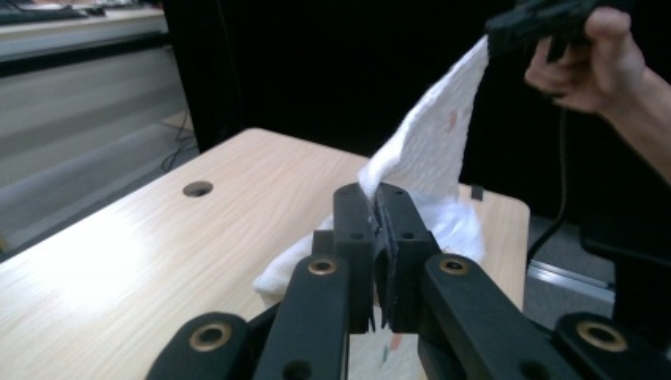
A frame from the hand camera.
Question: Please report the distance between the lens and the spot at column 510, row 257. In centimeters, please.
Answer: 48 cm

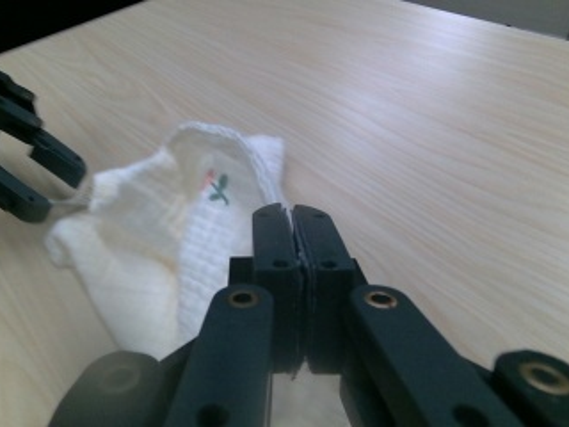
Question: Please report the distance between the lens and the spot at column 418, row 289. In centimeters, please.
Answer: 22 cm

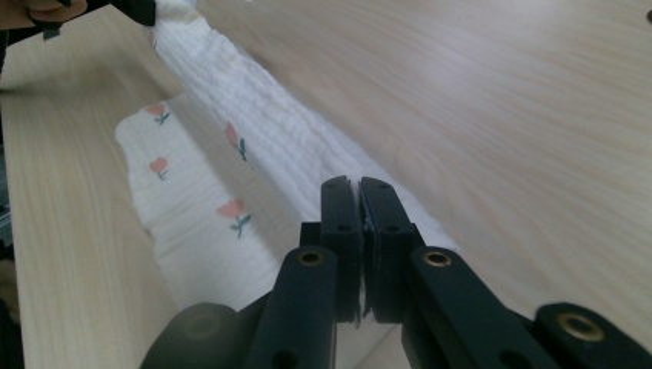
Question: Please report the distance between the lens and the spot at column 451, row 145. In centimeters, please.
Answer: 23 cm

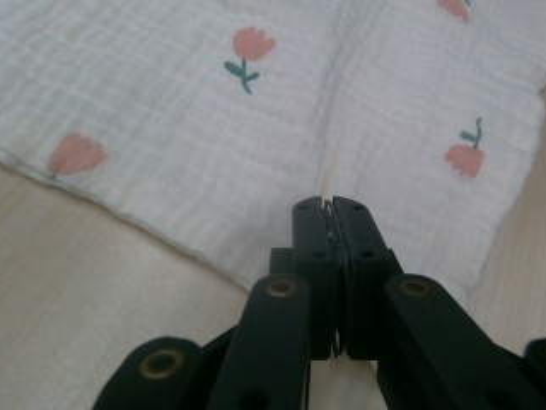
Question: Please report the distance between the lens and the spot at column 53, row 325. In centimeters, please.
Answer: 10 cm

